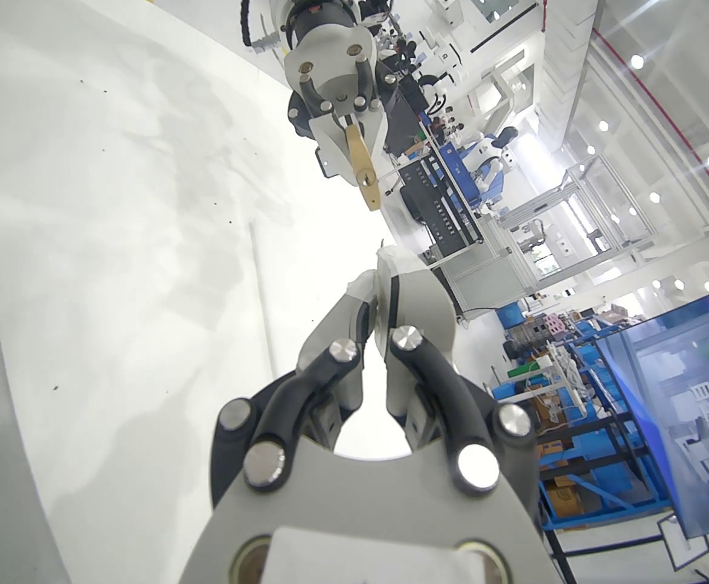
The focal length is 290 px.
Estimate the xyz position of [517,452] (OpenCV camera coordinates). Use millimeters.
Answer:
(38, 37, 66)

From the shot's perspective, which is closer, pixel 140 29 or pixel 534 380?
pixel 140 29

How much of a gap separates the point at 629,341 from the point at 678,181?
179.31 inches

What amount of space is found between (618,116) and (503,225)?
4.07 metres

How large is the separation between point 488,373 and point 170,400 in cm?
362.3

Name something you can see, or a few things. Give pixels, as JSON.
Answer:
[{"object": "keyhole", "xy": [368, 177]}]

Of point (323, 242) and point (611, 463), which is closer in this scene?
point (323, 242)

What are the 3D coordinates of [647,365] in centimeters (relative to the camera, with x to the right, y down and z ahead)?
(179.1, 45.6, 162.9)

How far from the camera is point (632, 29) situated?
3.42 m

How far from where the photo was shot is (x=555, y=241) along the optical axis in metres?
3.54

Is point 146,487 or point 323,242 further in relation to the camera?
point 323,242

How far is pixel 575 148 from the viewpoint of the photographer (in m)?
5.47

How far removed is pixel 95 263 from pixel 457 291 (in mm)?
3271

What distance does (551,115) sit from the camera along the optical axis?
18.047 ft

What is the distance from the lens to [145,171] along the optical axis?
0.25m

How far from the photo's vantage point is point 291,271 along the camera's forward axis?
345mm

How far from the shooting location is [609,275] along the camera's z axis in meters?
5.04

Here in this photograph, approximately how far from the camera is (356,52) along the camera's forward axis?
19.2 cm
